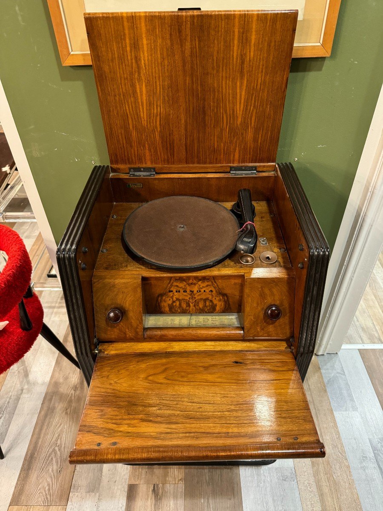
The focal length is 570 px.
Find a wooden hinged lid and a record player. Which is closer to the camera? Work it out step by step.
Wooden hinged lid: at (196, 408), depth ≈ 121.1 cm
Record player: at (192, 245), depth ≈ 133.7 cm
Compare the depths: 121.1 < 133.7
Closer to the camera: wooden hinged lid
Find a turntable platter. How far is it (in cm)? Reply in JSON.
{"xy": [181, 232], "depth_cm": 137.6}
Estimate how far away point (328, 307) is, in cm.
184.5
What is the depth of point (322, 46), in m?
1.381
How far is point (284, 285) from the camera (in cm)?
130.3
